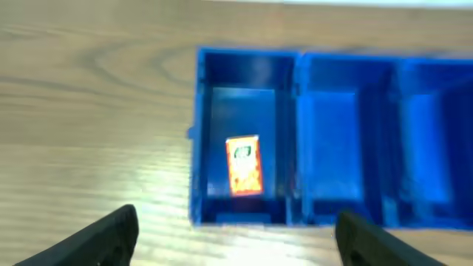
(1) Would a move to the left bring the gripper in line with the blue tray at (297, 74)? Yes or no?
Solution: No
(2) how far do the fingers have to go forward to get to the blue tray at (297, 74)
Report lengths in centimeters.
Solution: The forward distance from the fingertips along the gripper's axis to the blue tray at (297, 74) is 16.0 centimeters.
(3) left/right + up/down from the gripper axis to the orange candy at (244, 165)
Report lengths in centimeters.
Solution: In the tool frame, pointing the fingers straight at the orange candy at (244, 165) calls for a shift of 0.4 centimeters to the right and 7.5 centimeters down.
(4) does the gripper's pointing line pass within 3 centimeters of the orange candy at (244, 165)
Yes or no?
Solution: No
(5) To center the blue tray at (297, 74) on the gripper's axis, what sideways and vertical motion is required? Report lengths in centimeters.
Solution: In the gripper's own frame, pointing the fingers straight at the blue tray at (297, 74) calls for a shift of 5.2 centimeters to the right and 2.4 centimeters up.
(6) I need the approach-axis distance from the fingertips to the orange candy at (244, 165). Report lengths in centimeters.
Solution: Ignoring sideways offset, the orange candy at (244, 165) is ahead of the fingertips along the approach axis by 15.0 centimeters.
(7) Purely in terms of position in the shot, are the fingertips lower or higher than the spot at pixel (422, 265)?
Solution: In the shot, the fingertips appear higher than the spot at pixel (422, 265).
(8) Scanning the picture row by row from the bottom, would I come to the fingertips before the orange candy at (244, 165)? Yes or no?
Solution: Yes.
